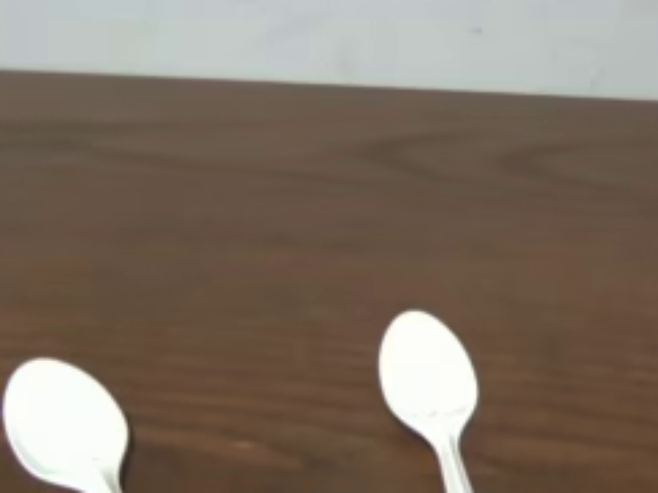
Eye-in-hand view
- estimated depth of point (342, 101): 58.7 cm
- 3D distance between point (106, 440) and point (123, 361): 5.1 cm
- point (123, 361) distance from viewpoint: 37.1 cm
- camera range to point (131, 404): 35.0 cm
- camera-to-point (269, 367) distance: 36.5 cm
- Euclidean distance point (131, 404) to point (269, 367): 5.5 cm
